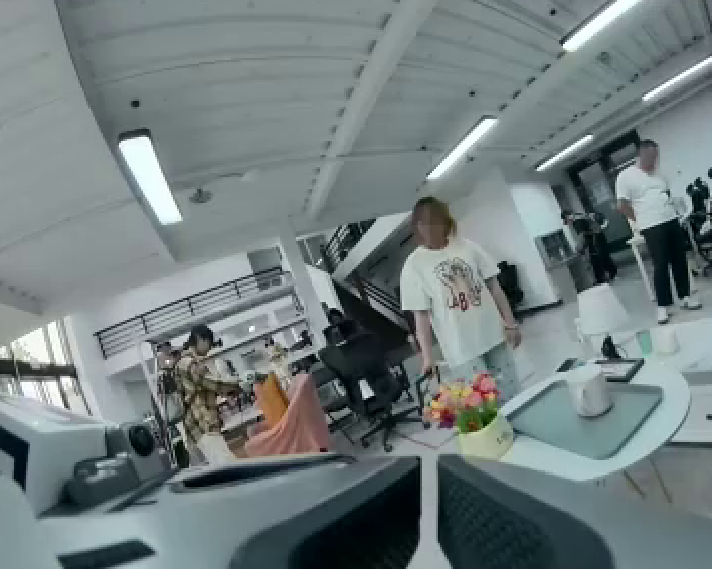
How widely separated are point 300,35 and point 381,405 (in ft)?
8.935

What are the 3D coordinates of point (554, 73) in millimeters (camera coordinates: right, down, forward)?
(2044, -2424, 2551)

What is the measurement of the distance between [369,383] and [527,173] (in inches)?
197.38

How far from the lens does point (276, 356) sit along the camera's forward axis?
3411 millimetres

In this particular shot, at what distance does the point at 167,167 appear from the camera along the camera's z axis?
251.0 cm

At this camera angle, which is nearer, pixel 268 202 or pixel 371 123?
pixel 371 123

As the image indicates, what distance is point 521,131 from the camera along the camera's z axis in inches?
155.72

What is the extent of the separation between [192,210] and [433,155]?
3.033 meters

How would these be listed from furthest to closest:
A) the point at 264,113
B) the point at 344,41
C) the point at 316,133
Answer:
the point at 316,133, the point at 264,113, the point at 344,41

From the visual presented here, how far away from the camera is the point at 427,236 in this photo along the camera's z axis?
1.564m

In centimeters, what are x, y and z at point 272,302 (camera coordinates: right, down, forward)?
(-115.4, 24.1, 424.2)

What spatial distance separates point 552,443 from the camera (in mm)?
475

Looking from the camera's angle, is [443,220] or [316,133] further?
[316,133]

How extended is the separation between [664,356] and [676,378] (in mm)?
694

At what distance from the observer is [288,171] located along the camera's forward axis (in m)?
3.330

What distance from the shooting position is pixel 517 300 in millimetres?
4981

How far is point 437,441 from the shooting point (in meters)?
2.069

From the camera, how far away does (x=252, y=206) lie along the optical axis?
3.738 meters

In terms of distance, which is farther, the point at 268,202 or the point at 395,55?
the point at 268,202

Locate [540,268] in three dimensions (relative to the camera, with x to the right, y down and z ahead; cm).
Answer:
(312.2, -32.0, 458.4)

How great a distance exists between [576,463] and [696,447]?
104.3 cm

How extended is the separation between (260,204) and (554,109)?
13.909ft

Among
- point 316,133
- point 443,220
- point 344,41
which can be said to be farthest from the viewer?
point 316,133
